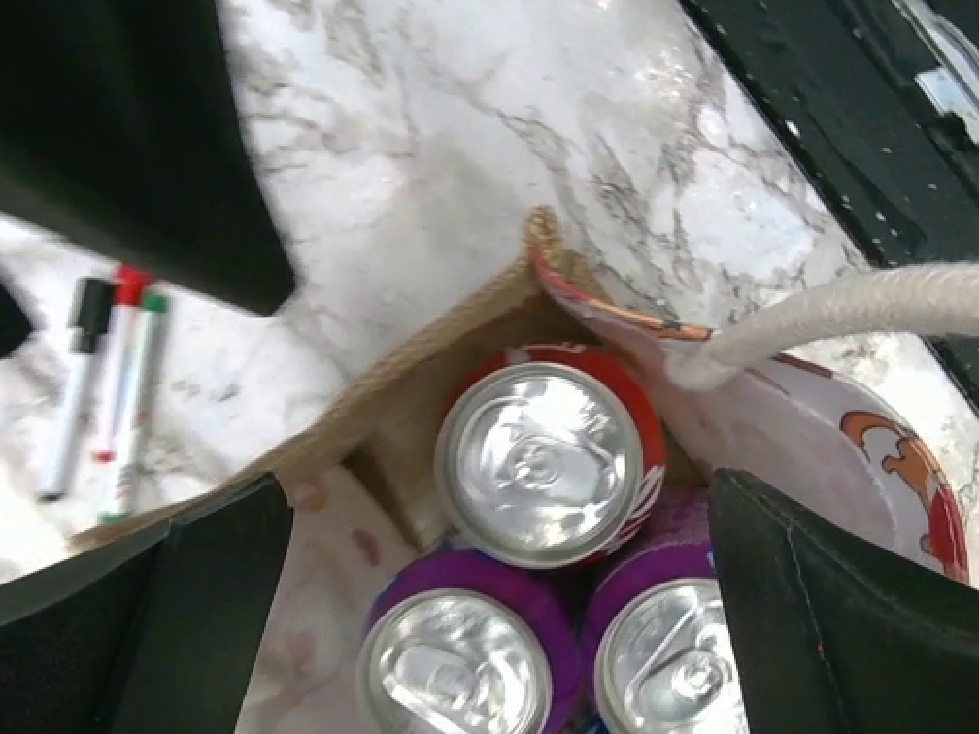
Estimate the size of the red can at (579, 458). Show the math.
Physical size ≈ 6.2 cm
Opposite edges: (434, 458), (665, 458)
Size in pixels = 665 − 434 = 231 px
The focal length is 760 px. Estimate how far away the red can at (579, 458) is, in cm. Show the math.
Depth = focal length × physical size ÷ size in pixels = 760 × 6.2 ÷ 231 = 20.4 cm
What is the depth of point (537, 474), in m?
0.199
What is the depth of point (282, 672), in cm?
20.8
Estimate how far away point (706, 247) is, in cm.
30.3
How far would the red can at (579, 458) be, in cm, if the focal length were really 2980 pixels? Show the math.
Depth = focal length × physical size ÷ size in pixels = 2980 × 6.2 ÷ 231 = 80.0 cm
